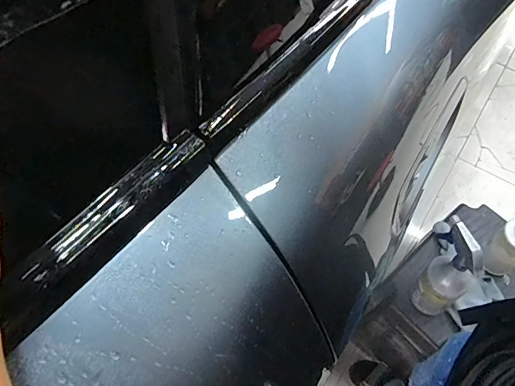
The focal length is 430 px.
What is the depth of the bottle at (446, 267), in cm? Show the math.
Opposite edges: (457, 216), (425, 315)
True size ≈ 21.5 cm
Apparent size = √((457 - 425)² + (315 - 216)²) = 104 px
Distance = focal length × true size / apparent size = 430 × 21.5 / 104 = 88.9 cm
